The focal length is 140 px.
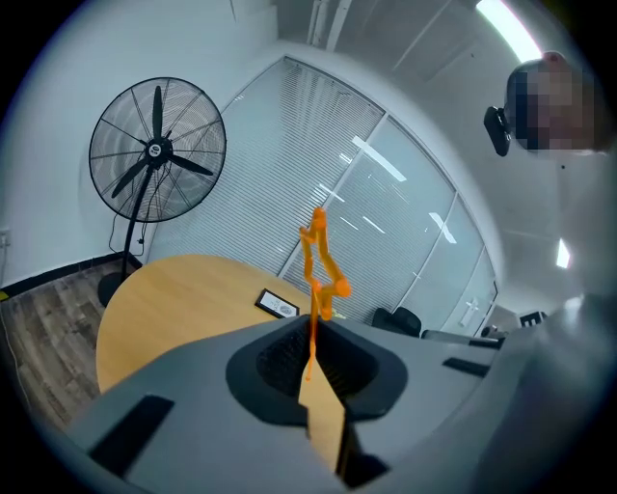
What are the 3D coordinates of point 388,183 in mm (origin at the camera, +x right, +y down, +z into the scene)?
(617, -491, 1015)

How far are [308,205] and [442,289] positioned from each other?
66.89 inches

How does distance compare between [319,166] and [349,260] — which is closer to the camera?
[319,166]

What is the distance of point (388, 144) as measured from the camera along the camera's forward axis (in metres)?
0.967

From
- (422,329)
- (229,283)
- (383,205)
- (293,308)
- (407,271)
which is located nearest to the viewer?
(229,283)

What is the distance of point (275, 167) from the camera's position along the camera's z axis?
2.977 ft

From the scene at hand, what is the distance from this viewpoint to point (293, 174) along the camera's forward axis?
0.931 meters

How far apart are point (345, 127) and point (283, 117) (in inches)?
18.38

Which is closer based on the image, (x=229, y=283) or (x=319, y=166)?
(x=229, y=283)

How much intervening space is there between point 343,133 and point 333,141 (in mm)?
117

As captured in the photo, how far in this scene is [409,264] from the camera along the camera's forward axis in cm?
113.9

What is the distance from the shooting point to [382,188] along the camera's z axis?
1.016 meters

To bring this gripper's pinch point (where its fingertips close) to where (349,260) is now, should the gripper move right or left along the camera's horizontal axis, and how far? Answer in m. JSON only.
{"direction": "right", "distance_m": 0.292}

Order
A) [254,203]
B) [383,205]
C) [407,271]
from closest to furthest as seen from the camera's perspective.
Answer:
[254,203] → [383,205] → [407,271]

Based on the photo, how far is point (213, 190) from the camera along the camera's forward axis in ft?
2.858

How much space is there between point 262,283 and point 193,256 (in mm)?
364

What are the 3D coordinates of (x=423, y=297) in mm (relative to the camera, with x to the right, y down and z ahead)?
(1164, 527, 1219)

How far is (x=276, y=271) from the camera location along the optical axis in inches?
40.03

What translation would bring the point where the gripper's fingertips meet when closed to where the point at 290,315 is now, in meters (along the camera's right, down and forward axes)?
(-0.090, 0.248, 0.489)

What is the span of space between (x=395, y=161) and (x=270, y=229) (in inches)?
44.54

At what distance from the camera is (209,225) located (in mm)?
905

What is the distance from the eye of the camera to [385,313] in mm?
1105

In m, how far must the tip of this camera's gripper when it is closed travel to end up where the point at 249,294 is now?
0.553

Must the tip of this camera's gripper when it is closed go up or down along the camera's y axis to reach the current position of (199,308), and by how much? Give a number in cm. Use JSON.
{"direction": "down", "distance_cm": 12.7}

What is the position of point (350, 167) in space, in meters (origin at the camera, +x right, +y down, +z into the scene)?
(0.297, -0.573, 0.964)

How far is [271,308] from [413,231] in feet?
4.056

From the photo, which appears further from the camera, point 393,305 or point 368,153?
point 393,305
